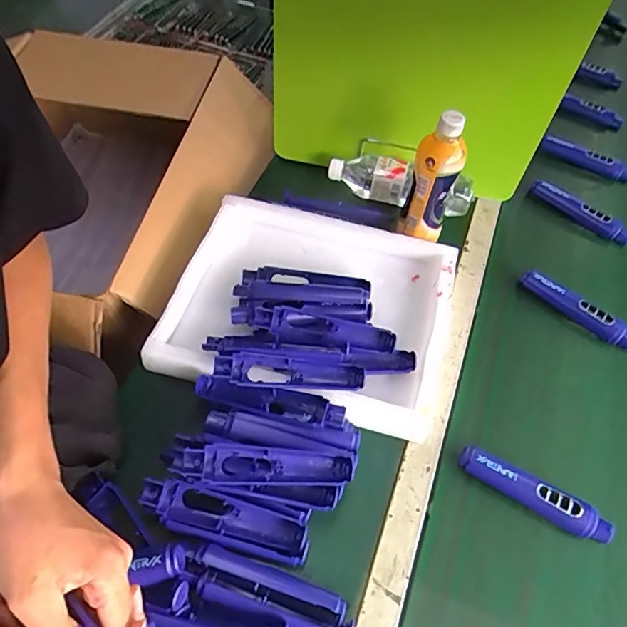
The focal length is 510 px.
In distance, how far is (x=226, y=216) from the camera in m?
0.765

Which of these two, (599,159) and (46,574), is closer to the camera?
(46,574)

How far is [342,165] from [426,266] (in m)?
0.253

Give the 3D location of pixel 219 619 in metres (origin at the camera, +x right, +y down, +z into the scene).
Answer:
(-0.090, 0.292, 0.486)

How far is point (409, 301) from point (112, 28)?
1165mm

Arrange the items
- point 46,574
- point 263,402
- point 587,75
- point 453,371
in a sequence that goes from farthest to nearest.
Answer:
point 587,75 → point 453,371 → point 263,402 → point 46,574

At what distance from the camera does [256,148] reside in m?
0.917

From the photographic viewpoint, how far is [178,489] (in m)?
0.543

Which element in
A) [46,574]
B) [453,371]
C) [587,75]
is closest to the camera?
[46,574]

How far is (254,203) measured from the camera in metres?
0.778

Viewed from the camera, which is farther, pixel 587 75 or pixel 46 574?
pixel 587 75

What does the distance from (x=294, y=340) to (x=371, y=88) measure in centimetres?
37.7

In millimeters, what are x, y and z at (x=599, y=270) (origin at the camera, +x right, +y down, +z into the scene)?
(694, -105, 1237)

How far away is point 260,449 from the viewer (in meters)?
0.537

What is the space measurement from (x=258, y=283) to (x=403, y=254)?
22.4 cm

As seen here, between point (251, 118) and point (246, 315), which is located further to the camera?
point (251, 118)

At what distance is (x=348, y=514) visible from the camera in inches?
24.12

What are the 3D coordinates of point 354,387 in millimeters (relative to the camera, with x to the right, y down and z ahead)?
(48, 87, 593)

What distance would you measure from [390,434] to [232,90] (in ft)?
2.338

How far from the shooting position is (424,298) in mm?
711

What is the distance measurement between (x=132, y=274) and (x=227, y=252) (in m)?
0.139

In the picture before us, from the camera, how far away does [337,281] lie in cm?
68.9

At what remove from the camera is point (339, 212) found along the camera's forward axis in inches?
32.10
